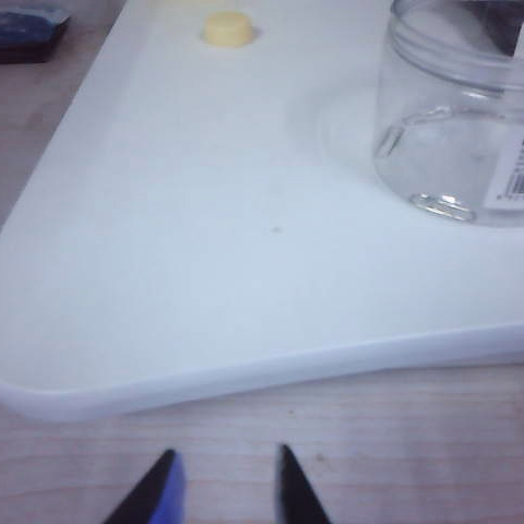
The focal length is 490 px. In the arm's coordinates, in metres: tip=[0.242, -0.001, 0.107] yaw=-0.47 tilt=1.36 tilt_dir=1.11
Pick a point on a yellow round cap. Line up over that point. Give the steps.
Yellow round cap: pixel (227, 27)
Going straight down, the gripper lands: below the picture
Error right in the picture ~ -0.030 m
Error up in the picture ~ 0.309 m
Picture right, in the arm's axes = (cos(yaw), sin(yaw)) = (cos(-0.47), sin(-0.47)) = (0.892, -0.453)
Picture up, in the arm's axes = (-sin(yaw), cos(yaw)) = (0.453, 0.892)
Move = error right * picture right + error up * picture up = -0.030 * (0.892, -0.453) + 0.309 * (0.453, 0.892) = (0.113, 0.289) m
Target = tip + move = (0.242, -0.001) + (0.113, 0.289) = (0.355, 0.288) m
Length of the move = sqrt(0.113**2 + 0.289**2) = 0.310 m
Lined up before the move (within 0.02 m)? 0.310 >= 0.02, so no
